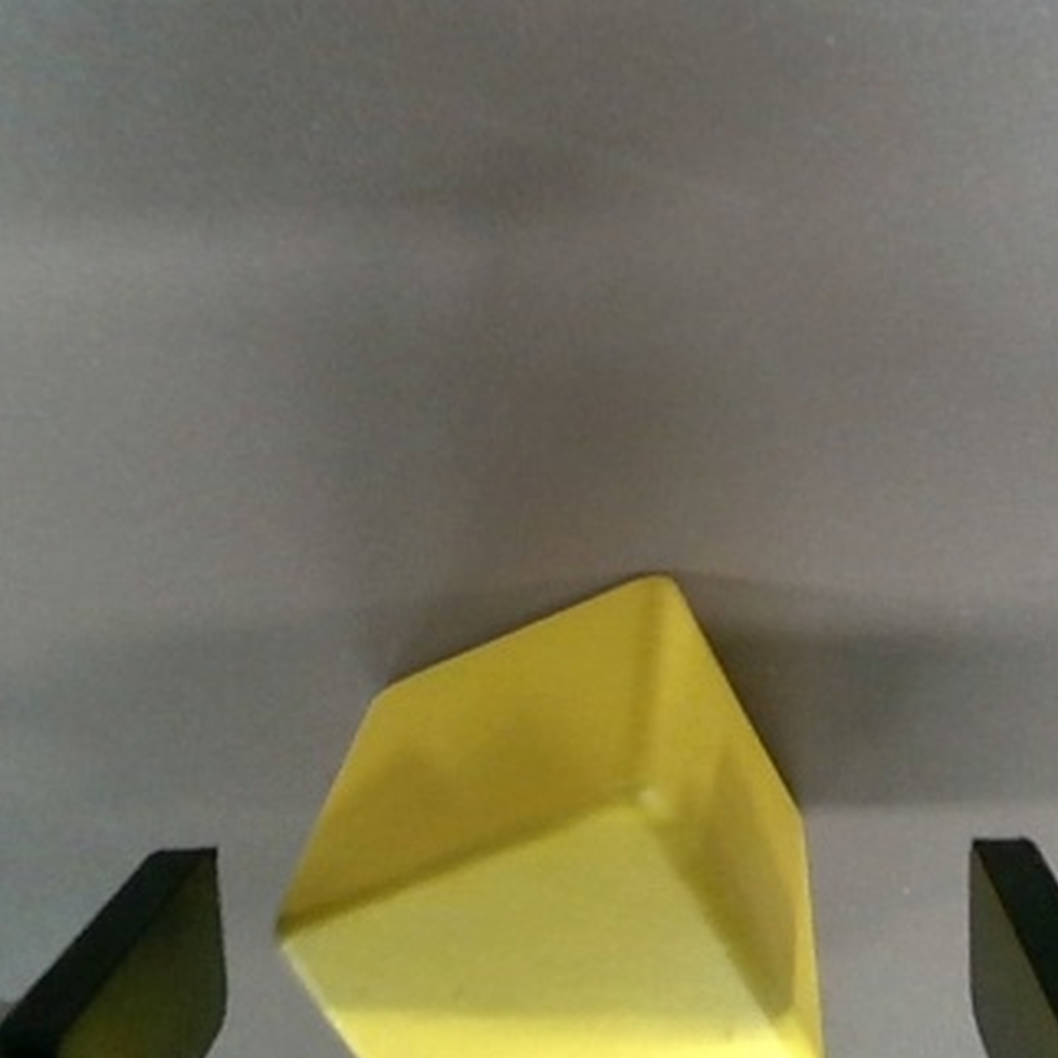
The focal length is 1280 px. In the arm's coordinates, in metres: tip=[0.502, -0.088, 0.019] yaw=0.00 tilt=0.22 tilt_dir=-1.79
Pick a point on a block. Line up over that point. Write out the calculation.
Block: pixel (547, 921)
Where the gripper would land: (598, 865)
Offset right in the picture ≈ -0.003 m
Offset up in the picture ≈ 0.014 m (as if seen from straight overhead; perspective puts the point's pixel below the landing spot)
Picture right, in the arm's axes = (cos(yaw), sin(yaw)) = (cos(0.00), sin(0.00)) = (1.000, 0.000)
Picture up, in the arm's axes = (-sin(yaw), cos(yaw)) = (0.000, 1.000)
Move = offset right · picture right + offset up · picture up = -0.003 · (1.000, 0.000) + 0.014 · (0.000, 1.000) = (-0.003, 0.014) m
Goal = tip + move = (0.502, -0.088) + (-0.003, 0.014) = (0.499, -0.074) m
Distance to move = √((-0.003)² + 0.014²) = 0.014 m
Already lined up (within 0.02 m)? 0.014 < 0.02, so yes
